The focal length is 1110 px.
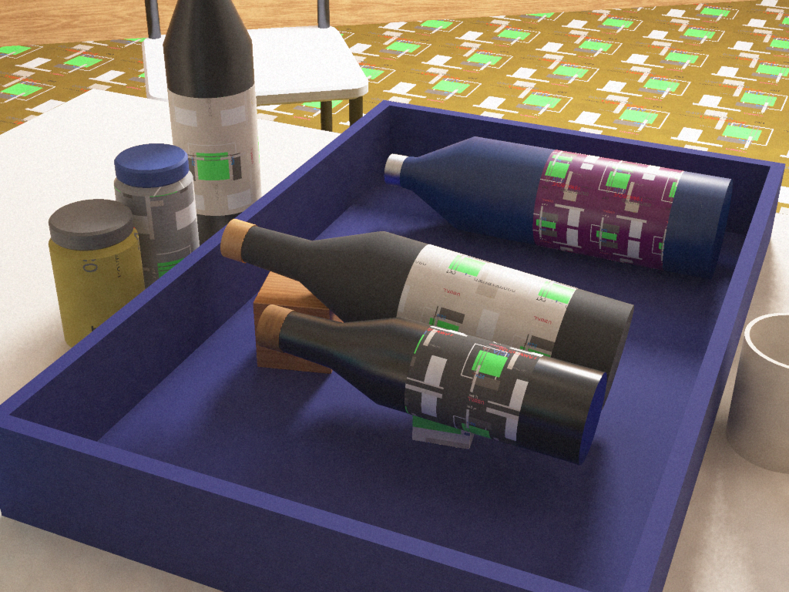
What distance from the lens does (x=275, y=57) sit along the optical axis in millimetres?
2344

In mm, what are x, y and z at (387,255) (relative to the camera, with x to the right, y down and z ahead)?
(-5, -28, 774)

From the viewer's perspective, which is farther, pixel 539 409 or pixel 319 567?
pixel 539 409

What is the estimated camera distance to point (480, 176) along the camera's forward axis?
0.984 m

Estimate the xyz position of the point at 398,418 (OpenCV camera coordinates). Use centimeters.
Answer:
(0.3, 8.8, 79.2)

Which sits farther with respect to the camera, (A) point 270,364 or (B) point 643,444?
(A) point 270,364

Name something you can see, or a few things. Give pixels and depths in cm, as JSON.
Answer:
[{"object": "jar", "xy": [93, 264], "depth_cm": 81.8}]

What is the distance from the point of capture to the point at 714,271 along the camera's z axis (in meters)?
0.981

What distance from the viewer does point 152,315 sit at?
2.627ft

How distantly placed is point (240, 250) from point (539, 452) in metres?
0.277

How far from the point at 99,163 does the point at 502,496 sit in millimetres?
662

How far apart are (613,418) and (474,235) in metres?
0.296

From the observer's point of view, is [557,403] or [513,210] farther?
[513,210]

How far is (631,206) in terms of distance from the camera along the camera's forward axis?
938mm

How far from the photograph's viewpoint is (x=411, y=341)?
27.75 inches

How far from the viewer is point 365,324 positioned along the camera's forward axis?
2.385ft

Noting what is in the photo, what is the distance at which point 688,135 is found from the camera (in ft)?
10.471

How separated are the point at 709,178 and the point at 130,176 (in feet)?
1.569
